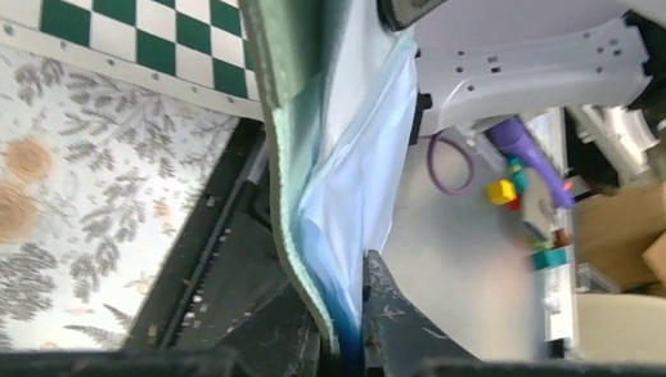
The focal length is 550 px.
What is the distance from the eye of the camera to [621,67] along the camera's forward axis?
443 mm

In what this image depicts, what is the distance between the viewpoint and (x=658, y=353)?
1.378 meters

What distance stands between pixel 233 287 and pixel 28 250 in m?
0.151

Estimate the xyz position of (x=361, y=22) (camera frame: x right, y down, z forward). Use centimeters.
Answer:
(0.6, -3.5, 11.7)

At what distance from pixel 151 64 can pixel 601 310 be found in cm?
146.0

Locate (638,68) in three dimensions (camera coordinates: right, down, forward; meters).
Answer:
(0.249, -0.098, 0.440)

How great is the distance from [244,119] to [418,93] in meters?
0.172

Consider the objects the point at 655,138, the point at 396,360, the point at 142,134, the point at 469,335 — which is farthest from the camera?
the point at 655,138

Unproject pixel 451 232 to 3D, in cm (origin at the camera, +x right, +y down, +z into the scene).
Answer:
(15.2, 5.6, 69.9)

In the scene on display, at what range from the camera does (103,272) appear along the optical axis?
1.245 feet

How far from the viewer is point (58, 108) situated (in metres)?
0.401

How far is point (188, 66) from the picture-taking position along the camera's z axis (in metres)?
0.500

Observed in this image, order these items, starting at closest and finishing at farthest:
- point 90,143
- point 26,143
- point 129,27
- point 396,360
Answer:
1. point 396,360
2. point 26,143
3. point 90,143
4. point 129,27

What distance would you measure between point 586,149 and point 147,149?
4.168 ft

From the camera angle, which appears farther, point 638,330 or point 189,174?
point 638,330

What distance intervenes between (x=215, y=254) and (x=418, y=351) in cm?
38.3

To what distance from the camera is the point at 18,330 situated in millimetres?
332

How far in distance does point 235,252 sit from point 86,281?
4.80 inches

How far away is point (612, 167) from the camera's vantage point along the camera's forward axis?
150.9cm

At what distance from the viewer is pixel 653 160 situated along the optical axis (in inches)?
56.73

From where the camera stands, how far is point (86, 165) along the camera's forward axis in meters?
0.400

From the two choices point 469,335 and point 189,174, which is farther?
point 469,335

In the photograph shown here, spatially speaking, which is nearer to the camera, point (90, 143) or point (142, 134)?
point (90, 143)
